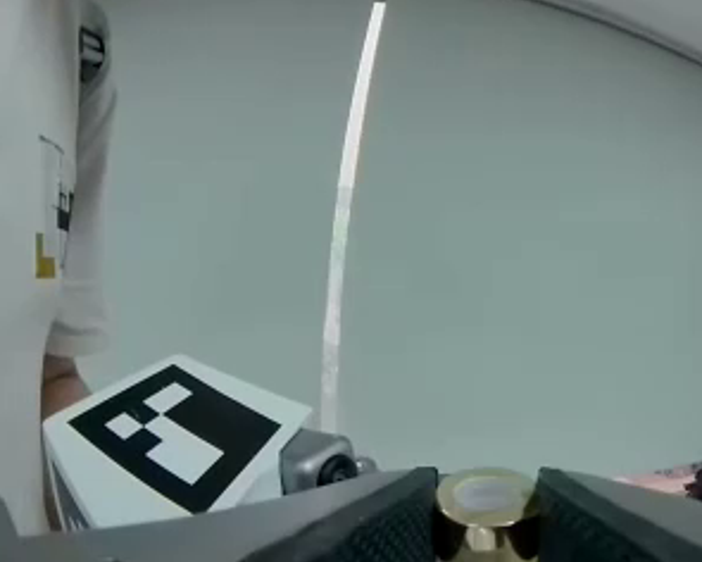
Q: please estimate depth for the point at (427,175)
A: approximately 1.113 m
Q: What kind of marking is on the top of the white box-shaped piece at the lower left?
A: black and white square marker
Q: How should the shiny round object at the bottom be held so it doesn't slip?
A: firmly, by its sides
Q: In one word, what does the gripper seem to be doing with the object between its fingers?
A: Holding
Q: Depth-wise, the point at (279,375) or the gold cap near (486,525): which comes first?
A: the gold cap near (486,525)
